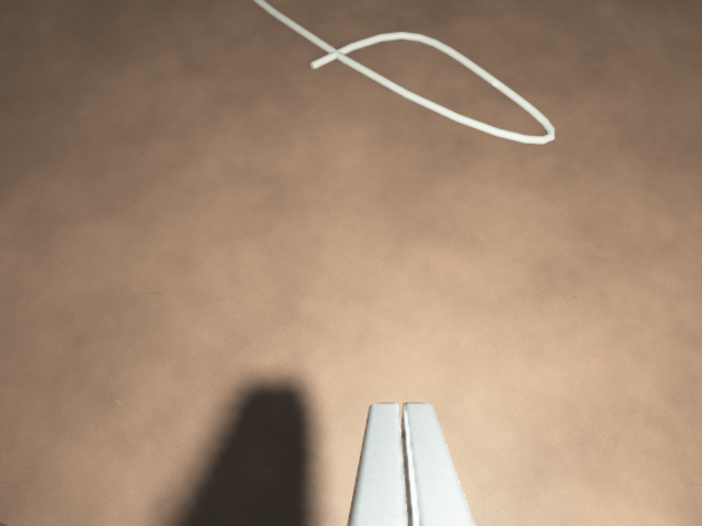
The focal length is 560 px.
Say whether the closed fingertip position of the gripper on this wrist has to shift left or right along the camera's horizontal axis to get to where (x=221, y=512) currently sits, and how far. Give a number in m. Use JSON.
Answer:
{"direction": "left", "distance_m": 0.068}

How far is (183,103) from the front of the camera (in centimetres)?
34.0

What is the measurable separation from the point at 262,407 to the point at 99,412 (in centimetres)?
7.6

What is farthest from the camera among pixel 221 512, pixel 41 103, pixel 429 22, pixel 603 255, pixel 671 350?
pixel 429 22

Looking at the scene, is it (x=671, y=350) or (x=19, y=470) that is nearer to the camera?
(x=19, y=470)

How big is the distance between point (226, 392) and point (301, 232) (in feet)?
0.300

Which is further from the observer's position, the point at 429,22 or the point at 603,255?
the point at 429,22

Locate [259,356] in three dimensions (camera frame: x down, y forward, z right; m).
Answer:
(0.045, 0.272, -0.044)

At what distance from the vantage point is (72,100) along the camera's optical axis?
342 millimetres

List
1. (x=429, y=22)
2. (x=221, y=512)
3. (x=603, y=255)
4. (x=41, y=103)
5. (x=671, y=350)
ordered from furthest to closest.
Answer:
(x=429, y=22) → (x=41, y=103) → (x=603, y=255) → (x=671, y=350) → (x=221, y=512)

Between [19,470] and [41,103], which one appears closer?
[19,470]

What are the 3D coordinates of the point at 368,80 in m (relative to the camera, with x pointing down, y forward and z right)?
(-0.113, 0.348, 0.011)

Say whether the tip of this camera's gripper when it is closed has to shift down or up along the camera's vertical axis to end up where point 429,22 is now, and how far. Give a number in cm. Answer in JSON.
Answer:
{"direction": "up", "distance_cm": 19.6}

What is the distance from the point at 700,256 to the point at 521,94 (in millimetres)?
136

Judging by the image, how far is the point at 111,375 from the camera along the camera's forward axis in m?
0.268

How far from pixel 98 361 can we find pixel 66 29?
0.760 feet

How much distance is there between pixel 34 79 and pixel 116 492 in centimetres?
25.6

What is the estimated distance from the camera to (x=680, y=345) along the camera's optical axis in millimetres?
274

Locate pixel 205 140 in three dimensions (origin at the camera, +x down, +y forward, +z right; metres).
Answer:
(-0.071, 0.328, -0.085)

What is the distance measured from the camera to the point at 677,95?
343 millimetres

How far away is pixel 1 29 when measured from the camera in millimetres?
368

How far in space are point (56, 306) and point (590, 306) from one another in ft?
0.883

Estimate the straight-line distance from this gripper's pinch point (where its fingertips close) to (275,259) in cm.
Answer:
17.0

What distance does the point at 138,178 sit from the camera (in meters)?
0.317

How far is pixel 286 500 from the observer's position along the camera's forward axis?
244 millimetres

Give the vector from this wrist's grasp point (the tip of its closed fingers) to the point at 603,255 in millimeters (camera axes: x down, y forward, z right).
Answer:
(-41, 158, 121)

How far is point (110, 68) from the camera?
1.157 feet
